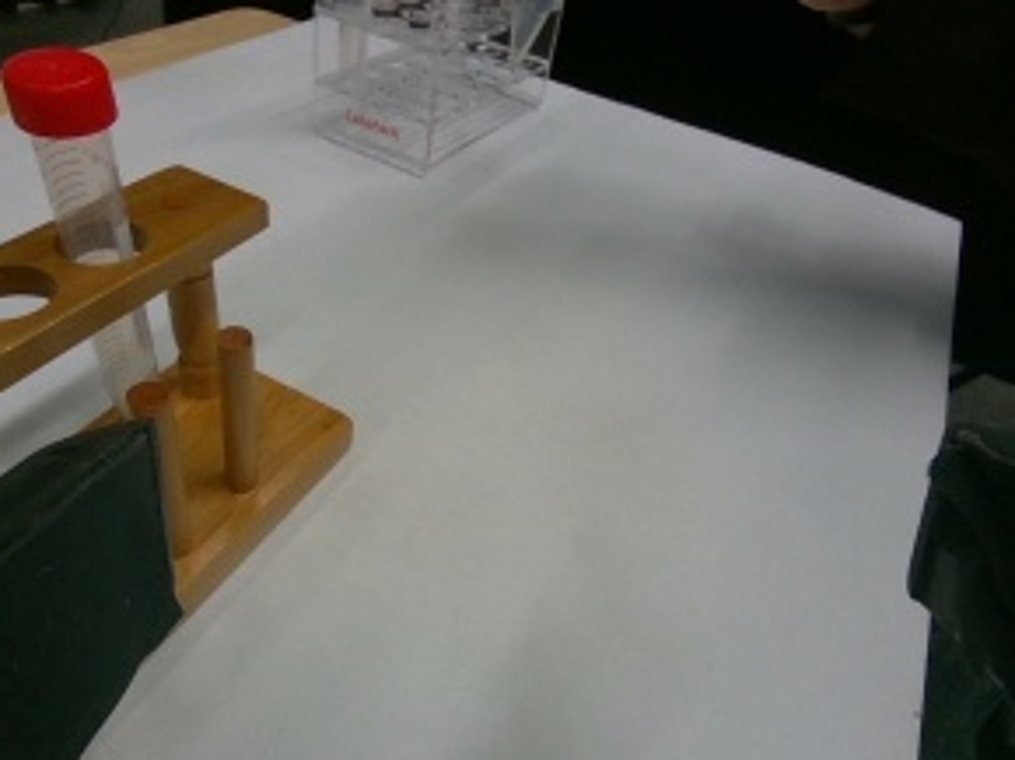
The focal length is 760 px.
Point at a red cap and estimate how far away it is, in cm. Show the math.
Location: (54, 78)
Edges: (11, 104), (106, 80)
Apparent span = sqrt((106 - 11)^2 + (104 - 80)^2) = 98 px
Physical span: about 1.9 cm
Distance from the camera = focal length * physical span / apparent span = 760 * 1.9 / 98 = 14.7 cm
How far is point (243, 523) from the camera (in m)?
0.226
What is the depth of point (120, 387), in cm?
22.1
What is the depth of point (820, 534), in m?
0.274
